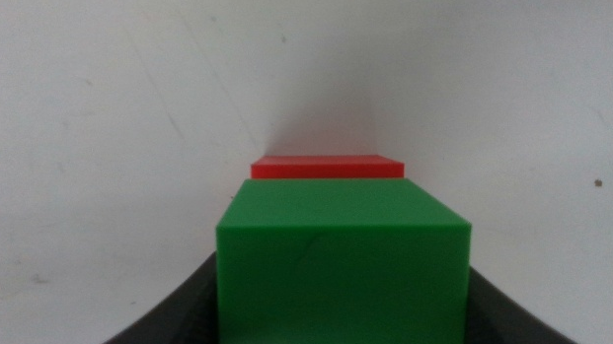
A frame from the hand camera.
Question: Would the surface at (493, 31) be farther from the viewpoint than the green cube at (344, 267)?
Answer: Yes.

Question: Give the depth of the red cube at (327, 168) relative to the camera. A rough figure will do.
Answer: Seen from the camera, the red cube at (327, 168) lies at a depth of 18cm.

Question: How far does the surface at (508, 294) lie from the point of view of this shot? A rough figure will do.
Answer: By my estimate, the surface at (508, 294) is 20cm from the camera.

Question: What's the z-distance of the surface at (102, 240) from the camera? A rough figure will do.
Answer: From where the picture was taken, the surface at (102, 240) is about 19cm away.

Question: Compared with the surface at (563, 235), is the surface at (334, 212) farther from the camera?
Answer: No.

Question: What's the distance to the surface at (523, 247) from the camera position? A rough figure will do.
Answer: By my estimate, the surface at (523, 247) is 20cm from the camera.

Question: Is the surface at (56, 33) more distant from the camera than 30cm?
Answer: No.

